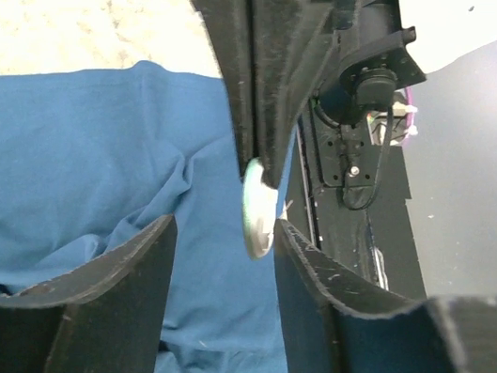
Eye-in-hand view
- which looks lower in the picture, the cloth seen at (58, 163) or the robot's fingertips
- The robot's fingertips
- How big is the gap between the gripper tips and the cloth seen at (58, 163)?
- Approx. 264 mm
